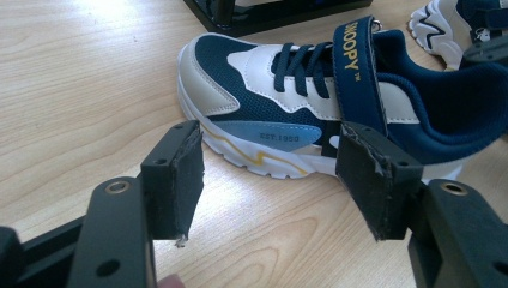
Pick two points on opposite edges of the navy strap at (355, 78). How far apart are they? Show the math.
Real size ≈ 2.2 cm
Endpoints: (336, 81), (375, 76)
Size in pixels = √((375 − 336)² + (81 − 76)²) = 39 px
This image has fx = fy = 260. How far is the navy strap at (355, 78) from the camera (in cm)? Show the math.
Distance = focal length × real size ÷ size in pixels = 260 × 2.2 ÷ 39 = 14.7 cm
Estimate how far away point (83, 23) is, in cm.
22.4
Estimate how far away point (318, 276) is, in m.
0.162
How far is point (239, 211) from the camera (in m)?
0.172
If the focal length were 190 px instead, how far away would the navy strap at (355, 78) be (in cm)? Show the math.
Distance = focal length × real size ÷ size in pixels = 190 × 2.2 ÷ 39 = 10.7 cm
